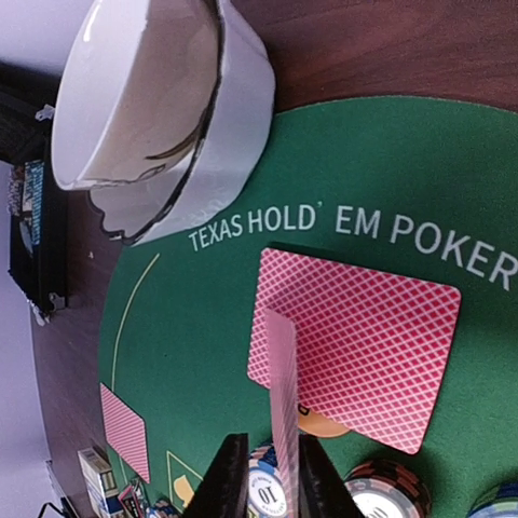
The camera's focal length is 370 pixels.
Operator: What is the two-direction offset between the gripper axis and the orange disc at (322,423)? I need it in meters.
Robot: right: 0.022 m, down: 0.034 m
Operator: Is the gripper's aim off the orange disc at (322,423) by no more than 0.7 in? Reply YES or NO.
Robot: NO
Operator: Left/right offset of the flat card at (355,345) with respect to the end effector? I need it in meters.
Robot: right: 0.032 m
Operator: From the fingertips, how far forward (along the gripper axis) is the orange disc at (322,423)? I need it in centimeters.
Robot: ~3.9 cm
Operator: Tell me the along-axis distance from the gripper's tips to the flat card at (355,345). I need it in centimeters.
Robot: ~4.5 cm
